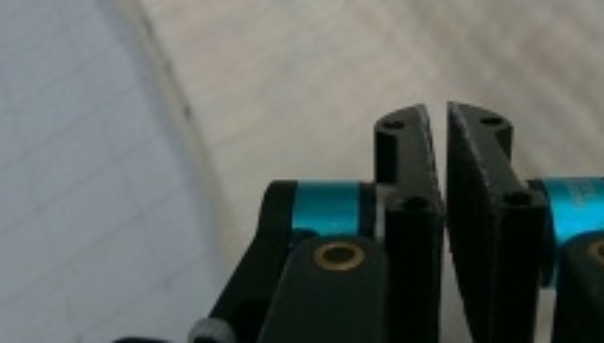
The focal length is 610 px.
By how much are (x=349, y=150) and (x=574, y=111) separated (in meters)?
0.053

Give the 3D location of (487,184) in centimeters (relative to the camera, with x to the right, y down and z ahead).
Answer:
(2.4, 0.2, 7.8)

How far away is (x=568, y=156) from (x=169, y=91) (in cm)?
10.7

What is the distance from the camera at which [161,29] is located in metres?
0.186

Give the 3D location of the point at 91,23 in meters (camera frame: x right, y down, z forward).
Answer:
(-0.065, -0.047, 0.197)

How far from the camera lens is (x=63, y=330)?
0.151m

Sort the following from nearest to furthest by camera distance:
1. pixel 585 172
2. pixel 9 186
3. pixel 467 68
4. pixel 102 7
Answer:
pixel 585 172 < pixel 467 68 < pixel 9 186 < pixel 102 7

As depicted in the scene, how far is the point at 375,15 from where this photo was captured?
0.164m

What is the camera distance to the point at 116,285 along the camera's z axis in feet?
0.498

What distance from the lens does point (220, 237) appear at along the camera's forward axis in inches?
5.85

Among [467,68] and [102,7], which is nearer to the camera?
[467,68]

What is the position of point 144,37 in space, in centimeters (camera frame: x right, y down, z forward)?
(-4.6, -4.0, 18.7)

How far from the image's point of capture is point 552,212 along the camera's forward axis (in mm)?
75

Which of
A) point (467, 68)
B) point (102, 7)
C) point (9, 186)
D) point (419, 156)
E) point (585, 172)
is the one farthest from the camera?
point (102, 7)

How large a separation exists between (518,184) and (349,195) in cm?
2.2

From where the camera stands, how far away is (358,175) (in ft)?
0.452

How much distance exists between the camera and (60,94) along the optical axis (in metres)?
0.187

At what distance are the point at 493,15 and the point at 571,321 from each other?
106 mm

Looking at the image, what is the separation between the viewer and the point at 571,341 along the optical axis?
2.56 inches

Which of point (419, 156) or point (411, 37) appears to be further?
point (411, 37)

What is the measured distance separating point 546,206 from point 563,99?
7.1 centimetres

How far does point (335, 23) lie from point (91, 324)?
0.317 ft

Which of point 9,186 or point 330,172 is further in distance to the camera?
point 9,186
